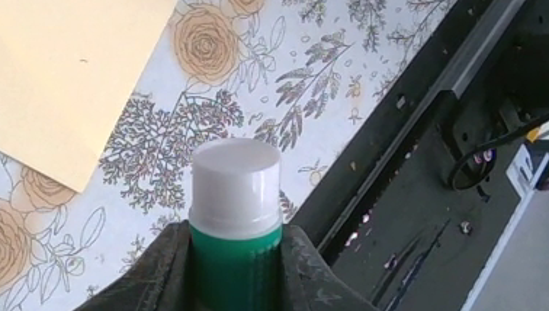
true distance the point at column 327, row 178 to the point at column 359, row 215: 36 millimeters
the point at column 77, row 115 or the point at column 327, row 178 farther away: The point at column 327, row 178
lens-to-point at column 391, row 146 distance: 422 millimeters
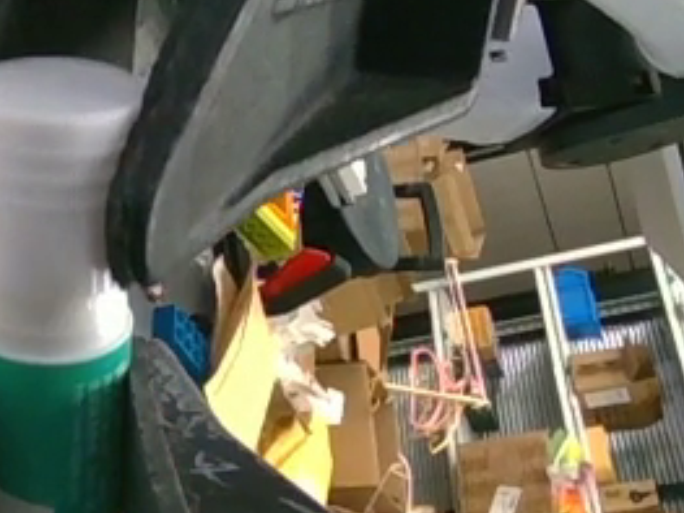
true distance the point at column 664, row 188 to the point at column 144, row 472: 1006 millimeters
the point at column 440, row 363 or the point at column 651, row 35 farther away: The point at column 440, row 363
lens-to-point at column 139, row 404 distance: 114 millimeters
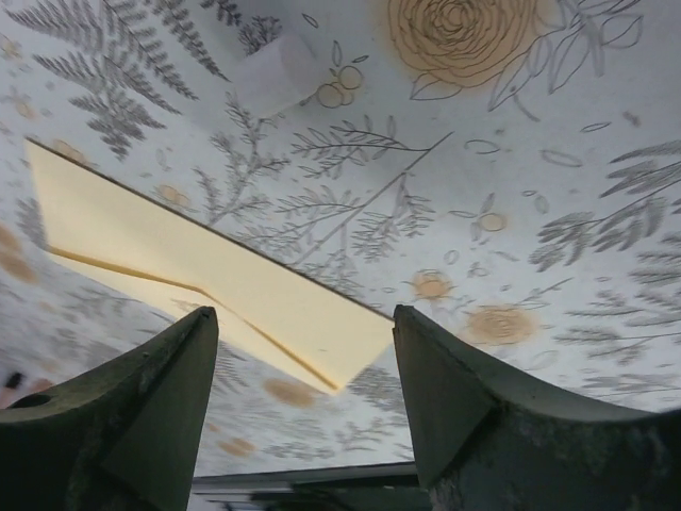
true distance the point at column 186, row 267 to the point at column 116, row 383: 188 millimeters
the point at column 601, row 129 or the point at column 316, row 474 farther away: The point at column 316, row 474
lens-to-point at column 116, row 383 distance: 80 millimeters
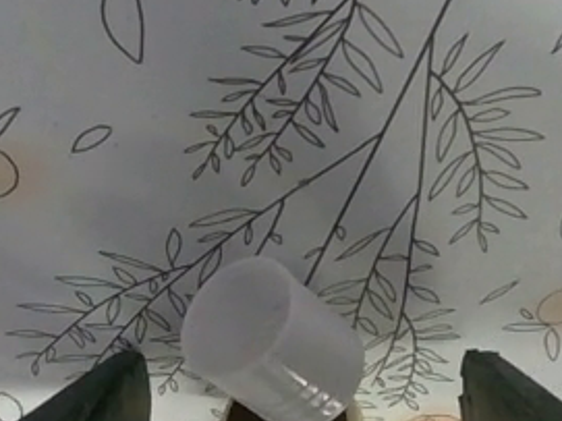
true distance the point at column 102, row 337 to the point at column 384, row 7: 70 millimeters
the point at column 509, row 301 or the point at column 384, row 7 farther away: The point at column 509, row 301
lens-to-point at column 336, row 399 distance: 132 millimeters
